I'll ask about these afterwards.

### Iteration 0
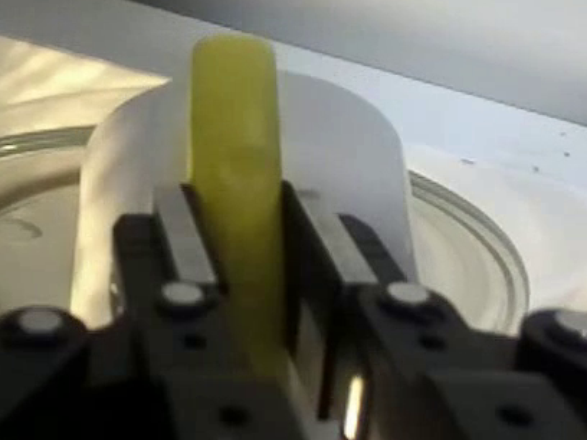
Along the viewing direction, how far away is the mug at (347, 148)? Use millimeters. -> About 200 millimetres

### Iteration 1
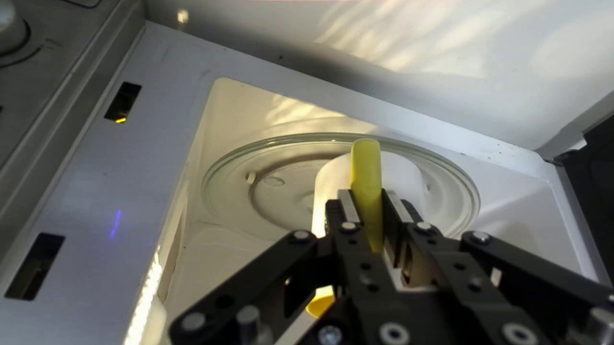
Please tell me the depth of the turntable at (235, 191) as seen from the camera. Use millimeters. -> About 324 millimetres

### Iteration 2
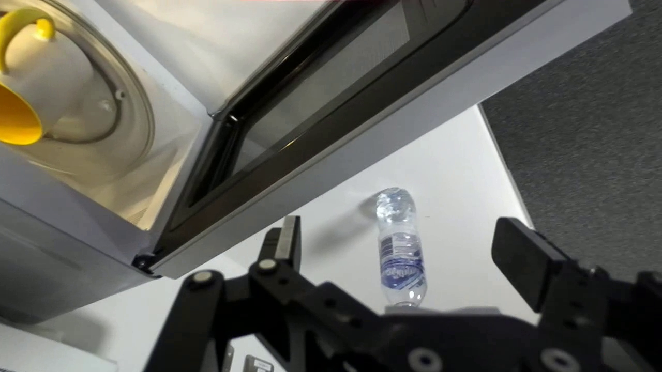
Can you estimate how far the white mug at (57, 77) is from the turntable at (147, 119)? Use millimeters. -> About 103 millimetres
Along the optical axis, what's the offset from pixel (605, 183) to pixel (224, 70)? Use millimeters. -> About -1428 millimetres
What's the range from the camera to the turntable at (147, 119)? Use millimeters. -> About 440 millimetres

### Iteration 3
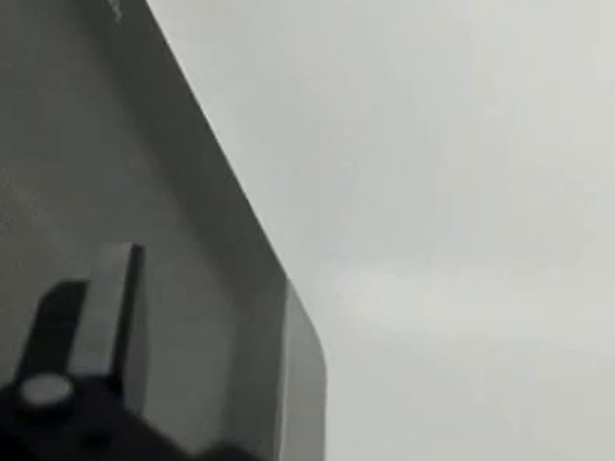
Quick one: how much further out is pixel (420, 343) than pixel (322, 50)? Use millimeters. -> About 76 millimetres
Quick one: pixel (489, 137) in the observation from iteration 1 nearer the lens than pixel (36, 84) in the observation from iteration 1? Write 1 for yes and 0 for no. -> 0
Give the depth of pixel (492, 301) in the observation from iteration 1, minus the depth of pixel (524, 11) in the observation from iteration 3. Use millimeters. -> -273 millimetres
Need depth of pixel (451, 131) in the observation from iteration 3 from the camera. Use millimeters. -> About 383 millimetres
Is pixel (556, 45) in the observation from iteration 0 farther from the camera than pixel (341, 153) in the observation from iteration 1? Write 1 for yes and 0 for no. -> 1
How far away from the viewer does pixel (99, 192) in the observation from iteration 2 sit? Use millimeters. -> About 535 millimetres
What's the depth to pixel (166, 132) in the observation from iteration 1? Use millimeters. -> About 177 millimetres
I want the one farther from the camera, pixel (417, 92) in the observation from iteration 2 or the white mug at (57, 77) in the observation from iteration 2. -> The white mug at (57, 77) in the observation from iteration 2
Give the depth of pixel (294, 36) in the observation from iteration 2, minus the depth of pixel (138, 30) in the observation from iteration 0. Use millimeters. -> 114 millimetres
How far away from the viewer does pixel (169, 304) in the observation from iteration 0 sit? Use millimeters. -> About 126 millimetres
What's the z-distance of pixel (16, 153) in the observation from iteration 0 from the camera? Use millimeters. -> About 298 millimetres
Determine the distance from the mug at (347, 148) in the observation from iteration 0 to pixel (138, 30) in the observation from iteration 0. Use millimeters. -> About 119 millimetres
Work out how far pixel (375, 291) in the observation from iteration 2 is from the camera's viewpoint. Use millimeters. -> About 855 millimetres
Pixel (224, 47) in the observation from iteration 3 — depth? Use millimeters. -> About 365 millimetres
